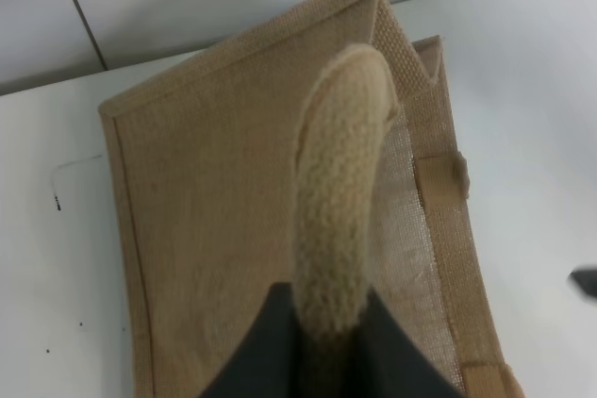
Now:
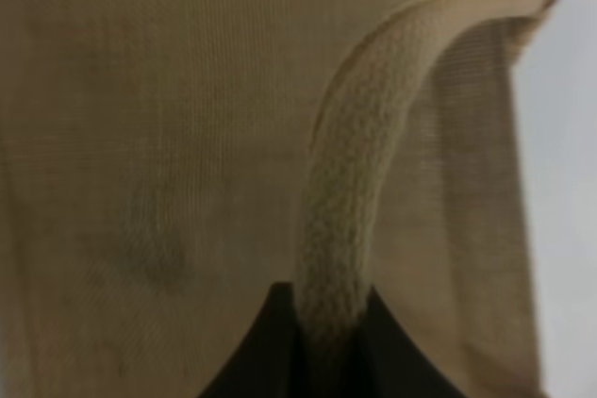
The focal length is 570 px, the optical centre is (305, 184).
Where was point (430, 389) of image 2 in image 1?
on the gripper
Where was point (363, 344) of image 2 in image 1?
on the gripper
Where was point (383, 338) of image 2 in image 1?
on the gripper
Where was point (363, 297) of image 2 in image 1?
on the gripper
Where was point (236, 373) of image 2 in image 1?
on the gripper
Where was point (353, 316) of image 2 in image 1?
on the gripper
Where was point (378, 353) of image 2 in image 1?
on the gripper
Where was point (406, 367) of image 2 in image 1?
on the gripper
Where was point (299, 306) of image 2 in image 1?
on the gripper
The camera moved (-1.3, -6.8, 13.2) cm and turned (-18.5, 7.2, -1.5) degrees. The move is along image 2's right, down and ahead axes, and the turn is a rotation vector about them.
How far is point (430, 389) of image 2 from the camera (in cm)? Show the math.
Match in image 1: it moves with the camera, so can't triangulate
Estimated depth: about 8.3 cm
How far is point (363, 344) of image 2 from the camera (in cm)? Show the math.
Match in image 1: it moves with the camera, so can't triangulate
Estimated depth: about 9.5 cm
